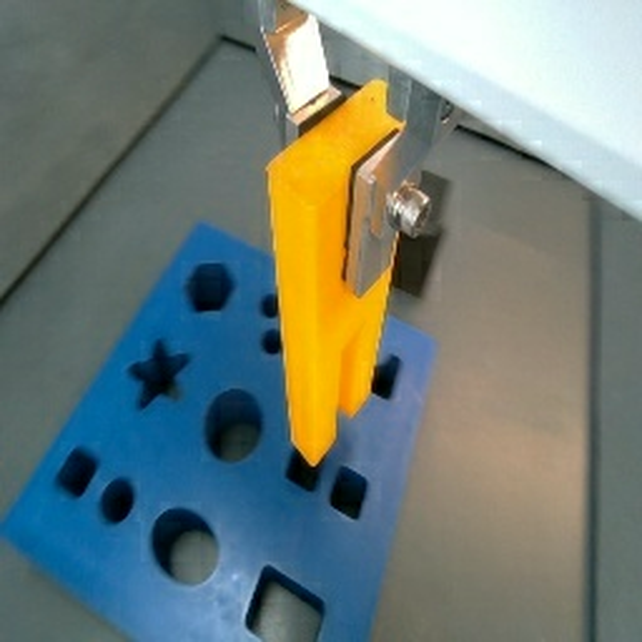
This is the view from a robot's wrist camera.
Which sits closer to the camera, pixel [482, 48] or pixel [480, 392], in this frame?
pixel [482, 48]
closer one? pixel [500, 136] / pixel [477, 593]
pixel [477, 593]
Estimate how far from the lens pixel [99, 432] is. Report lengths in meters. Just the number.
0.272
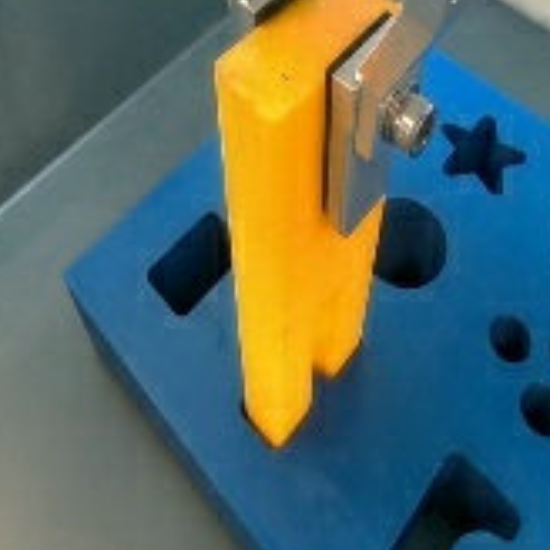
Which sits closer to the camera, pixel [420, 108] or pixel [182, 219], in this frame?
pixel [420, 108]
closer one? pixel [256, 383] / pixel [172, 219]
pixel [256, 383]
Estimate how far from the lens pixel [350, 548] is. Report lengths in meters. Just the number.
0.188
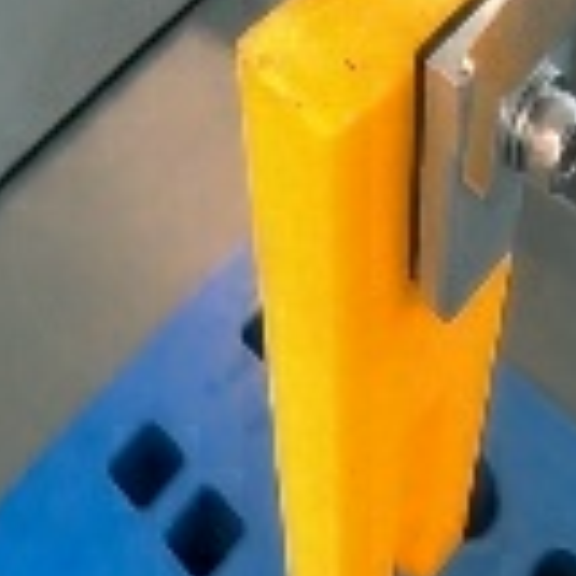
Which sits closer to the camera, pixel [18, 174] or pixel [288, 18], in this frame?
pixel [288, 18]
closer one? pixel [266, 471] / pixel [454, 67]
pixel [454, 67]
Estimate how far from the lens pixel [148, 471] is. Report lengths in meters. Just the number.
0.331
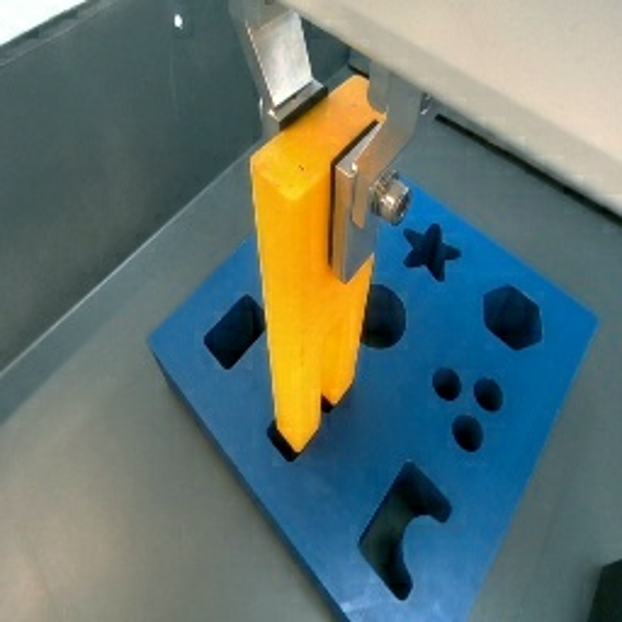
Which sits closer to the camera, pixel [168, 346] or pixel [287, 193], in this frame?
pixel [287, 193]
closer one? pixel [389, 35] / pixel [110, 200]
pixel [389, 35]
Estimate how far from the lens pixel [547, 76] is. Report lengths in meters. Just the number.
0.061
